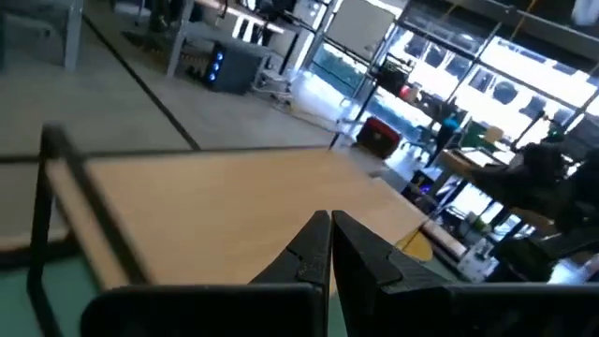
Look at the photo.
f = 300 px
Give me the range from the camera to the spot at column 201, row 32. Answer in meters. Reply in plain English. The spot at column 201, row 32 sits 3.114 m from the camera.
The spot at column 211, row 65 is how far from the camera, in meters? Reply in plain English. The spot at column 211, row 65 is at a depth of 3.218 m.
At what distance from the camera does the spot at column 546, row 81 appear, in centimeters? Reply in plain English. The spot at column 546, row 81 lies at roughly 320.3 cm from the camera.
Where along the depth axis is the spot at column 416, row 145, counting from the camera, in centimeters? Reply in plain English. From the viewpoint of this photo, the spot at column 416, row 145 is 374.7 cm away.
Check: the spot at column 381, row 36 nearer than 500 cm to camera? yes
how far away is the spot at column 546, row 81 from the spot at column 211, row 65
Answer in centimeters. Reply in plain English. Between the spot at column 211, row 65 and the spot at column 546, row 81, the distance is 358.3 cm.
